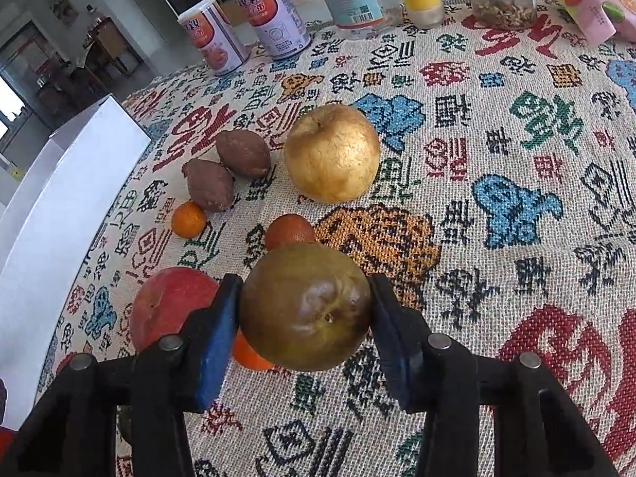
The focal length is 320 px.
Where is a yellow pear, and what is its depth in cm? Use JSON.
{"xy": [332, 155], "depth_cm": 17.4}
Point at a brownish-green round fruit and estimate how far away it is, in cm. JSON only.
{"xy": [306, 307], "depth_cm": 9.1}
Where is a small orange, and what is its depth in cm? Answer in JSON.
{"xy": [189, 219], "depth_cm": 24.3}
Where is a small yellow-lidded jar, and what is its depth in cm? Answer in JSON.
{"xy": [423, 3], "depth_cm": 27.9}
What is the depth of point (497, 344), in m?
0.119
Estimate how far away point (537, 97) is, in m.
0.185
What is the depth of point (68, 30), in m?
3.375
